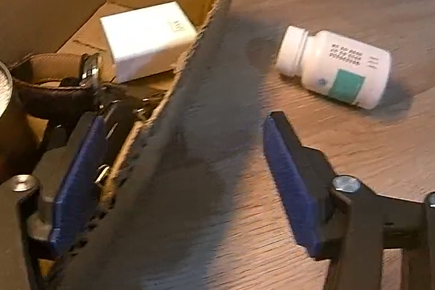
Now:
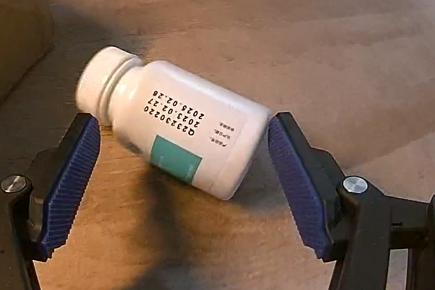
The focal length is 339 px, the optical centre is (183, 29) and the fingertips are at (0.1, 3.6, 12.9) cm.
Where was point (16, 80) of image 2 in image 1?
[208, 63]
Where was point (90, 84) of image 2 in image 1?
[287, 49]
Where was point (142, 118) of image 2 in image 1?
[328, 61]
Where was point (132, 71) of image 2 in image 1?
[311, 38]
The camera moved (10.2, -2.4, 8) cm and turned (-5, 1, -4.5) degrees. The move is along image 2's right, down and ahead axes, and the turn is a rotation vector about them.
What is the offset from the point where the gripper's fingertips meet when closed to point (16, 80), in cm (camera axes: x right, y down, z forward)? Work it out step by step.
Match in image 1: (208, 63)
Lens distortion: too large to triangulate
Estimated depth ≈ 16.1 cm
Right of the camera ≈ -8.8 cm
Down from the camera ≈ 2.7 cm
From the fingertips = (right, down, depth) - fingertips = (-8.8, 2.7, 16.1) - (0.1, 3.6, 12.9) = (-8.9, -0.9, 3.2) cm
Between the fingers? no
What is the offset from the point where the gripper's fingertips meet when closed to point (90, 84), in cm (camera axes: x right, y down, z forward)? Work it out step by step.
Match in image 1: (287, 49)
Lens distortion: small
Corrected for the turn = (287, 49) rotated by (5, -1, 4.5) degrees = (280, 27)
Shift in x = 280 - 90 = 190 px
Pixels from centre = 280 - 183 = 97 px
Depth = (focal length · move right - pixels from centre · move ahead) / shift = (339 · 10.2 - 97 · 8) / 190 = (3457.8 - 776) / 190 = 2681.8 / 190 = 14.1 cm
Right of the camera ≈ -4.0 cm
Down from the camera ≈ 2.4 cm
From the fingertips = (right, down, depth) - fingertips = (-4.0, 2.4, 14.1) - (0.1, 3.6, 12.9) = (-4.1, -1.2, 1.2) cm
Between the fingers? maybe
